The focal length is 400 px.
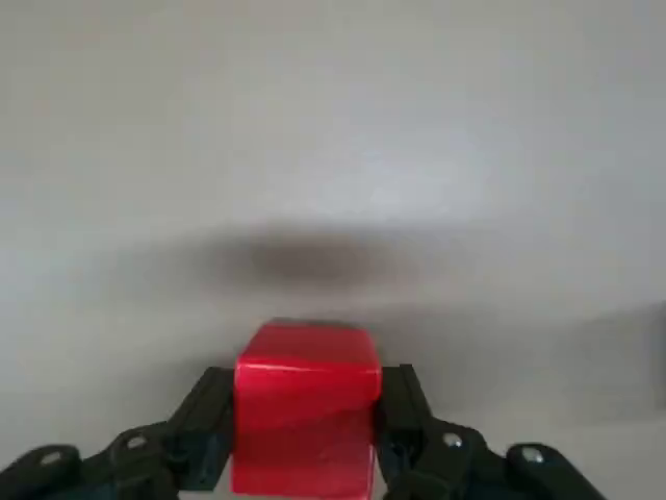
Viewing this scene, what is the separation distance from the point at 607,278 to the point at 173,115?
0.732 feet

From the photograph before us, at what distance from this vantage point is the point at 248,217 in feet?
0.632

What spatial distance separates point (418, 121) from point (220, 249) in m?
0.112

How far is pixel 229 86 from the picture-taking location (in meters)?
0.189

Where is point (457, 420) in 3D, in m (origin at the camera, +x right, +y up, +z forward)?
(0.060, -0.083, 0.199)

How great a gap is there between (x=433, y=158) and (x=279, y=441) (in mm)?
138

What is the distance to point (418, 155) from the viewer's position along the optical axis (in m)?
0.191

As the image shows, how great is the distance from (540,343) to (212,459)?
16.2 cm

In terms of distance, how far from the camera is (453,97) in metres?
0.189

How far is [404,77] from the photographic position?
188mm

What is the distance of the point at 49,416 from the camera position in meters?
0.199

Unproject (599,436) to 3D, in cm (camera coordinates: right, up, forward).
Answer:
(13.2, -9.1, 19.9)

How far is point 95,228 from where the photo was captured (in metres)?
0.193

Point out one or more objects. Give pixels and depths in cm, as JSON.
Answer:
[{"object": "red block", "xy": [305, 405], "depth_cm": 12.4}]

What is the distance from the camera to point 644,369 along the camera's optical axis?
197 millimetres
